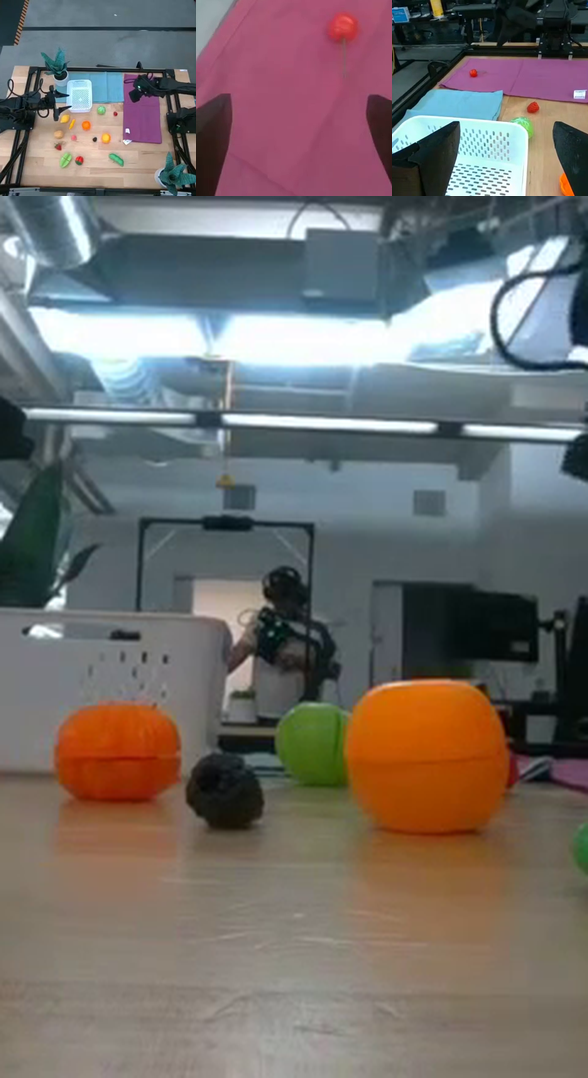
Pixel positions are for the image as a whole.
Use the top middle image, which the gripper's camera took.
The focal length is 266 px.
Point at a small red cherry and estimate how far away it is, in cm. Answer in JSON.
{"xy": [343, 25], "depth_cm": 22.5}
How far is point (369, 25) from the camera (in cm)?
24.1
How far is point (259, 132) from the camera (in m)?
0.217
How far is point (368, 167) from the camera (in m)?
0.219
